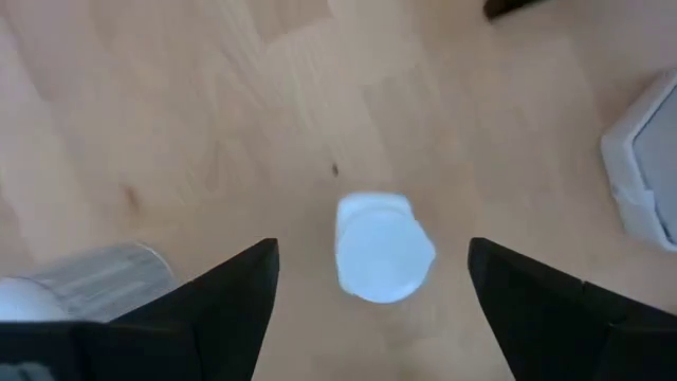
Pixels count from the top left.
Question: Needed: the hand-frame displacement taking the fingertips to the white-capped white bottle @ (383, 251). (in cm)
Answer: 0.6 centimetres to the right, 1.3 centimetres down and 2.2 centimetres forward

